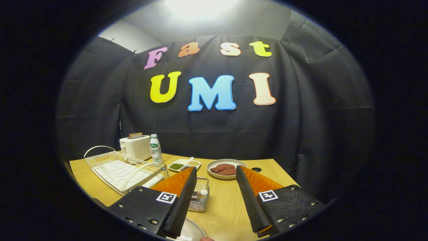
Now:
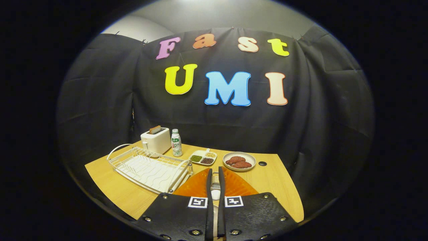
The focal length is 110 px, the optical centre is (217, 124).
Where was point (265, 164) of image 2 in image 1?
[260, 170]
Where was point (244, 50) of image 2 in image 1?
[227, 54]
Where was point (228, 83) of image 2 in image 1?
[211, 87]
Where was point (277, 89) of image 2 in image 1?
[262, 88]
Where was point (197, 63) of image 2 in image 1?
[181, 70]
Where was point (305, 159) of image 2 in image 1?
[306, 161]
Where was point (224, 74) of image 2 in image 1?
[207, 79]
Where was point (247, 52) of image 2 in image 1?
[229, 56]
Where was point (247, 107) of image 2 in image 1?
[233, 111]
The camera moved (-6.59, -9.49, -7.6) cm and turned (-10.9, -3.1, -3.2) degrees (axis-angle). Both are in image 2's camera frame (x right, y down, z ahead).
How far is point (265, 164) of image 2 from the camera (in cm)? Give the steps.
Same point in image 1: (260, 170)
Lens distortion: too large to triangulate
Estimated depth ≈ 57.7 cm
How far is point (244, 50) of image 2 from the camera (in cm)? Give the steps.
Same point in image 1: (227, 54)
Lens distortion: too large to triangulate
Estimated depth ≈ 67.6 cm
